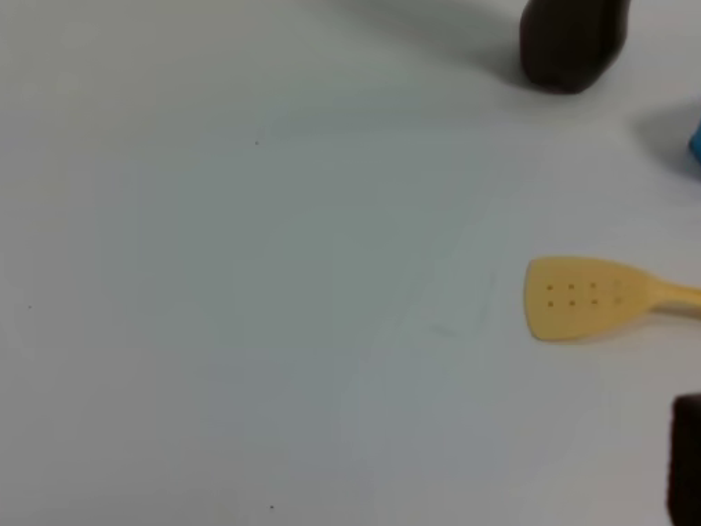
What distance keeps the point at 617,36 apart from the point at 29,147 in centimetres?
35.8

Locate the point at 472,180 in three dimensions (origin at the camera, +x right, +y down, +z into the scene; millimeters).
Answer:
(71, -48, 489)

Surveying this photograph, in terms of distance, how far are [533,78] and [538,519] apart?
28.5cm

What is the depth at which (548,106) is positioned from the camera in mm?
527

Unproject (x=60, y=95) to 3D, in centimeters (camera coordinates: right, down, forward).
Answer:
(-18.6, -10.7, 53.3)

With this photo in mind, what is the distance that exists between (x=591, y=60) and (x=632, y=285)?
15.1 centimetres

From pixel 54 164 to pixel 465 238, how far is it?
0.808 feet

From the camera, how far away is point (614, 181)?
0.489 meters

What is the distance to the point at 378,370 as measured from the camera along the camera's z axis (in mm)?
413

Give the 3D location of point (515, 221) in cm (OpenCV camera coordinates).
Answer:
(9.2, -2.3, 47.0)

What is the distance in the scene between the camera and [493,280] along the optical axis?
1.462ft

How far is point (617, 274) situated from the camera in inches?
17.50

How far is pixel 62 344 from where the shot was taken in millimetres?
422

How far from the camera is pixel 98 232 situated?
466mm

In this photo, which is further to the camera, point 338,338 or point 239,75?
point 239,75

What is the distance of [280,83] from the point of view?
54.1 cm

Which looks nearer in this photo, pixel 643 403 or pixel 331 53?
pixel 643 403

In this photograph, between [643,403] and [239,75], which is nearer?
[643,403]

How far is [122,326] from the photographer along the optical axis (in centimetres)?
42.8

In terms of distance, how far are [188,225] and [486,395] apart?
0.188 m

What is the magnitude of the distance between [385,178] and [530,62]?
0.126 metres
